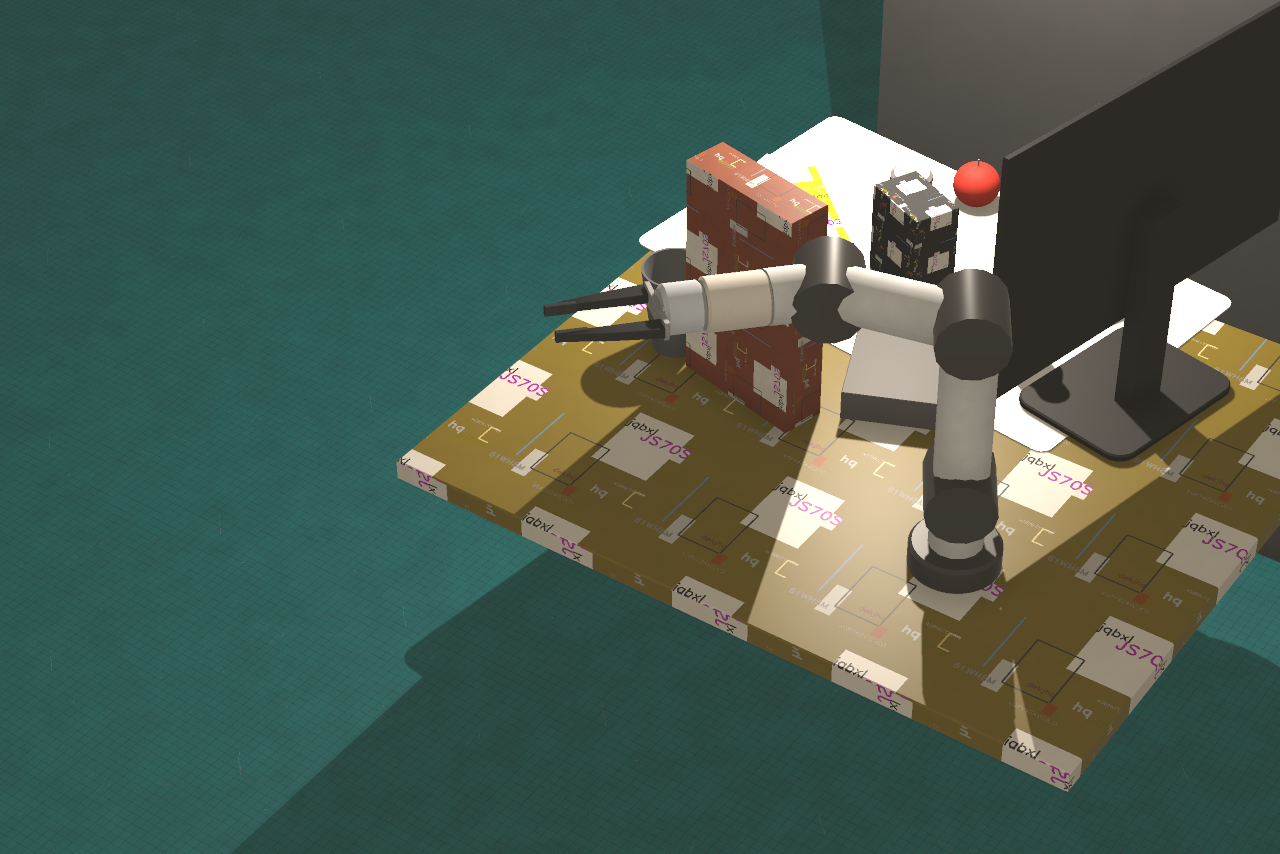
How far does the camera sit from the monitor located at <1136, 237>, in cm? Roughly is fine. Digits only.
312

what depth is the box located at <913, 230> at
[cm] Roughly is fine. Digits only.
332

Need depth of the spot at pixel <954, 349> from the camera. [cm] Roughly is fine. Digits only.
282

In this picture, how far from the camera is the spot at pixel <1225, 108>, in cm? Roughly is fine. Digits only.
313

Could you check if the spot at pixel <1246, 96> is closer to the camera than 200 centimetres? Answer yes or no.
No.

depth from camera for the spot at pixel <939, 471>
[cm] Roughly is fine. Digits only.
296

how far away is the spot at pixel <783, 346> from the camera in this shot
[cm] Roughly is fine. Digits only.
317

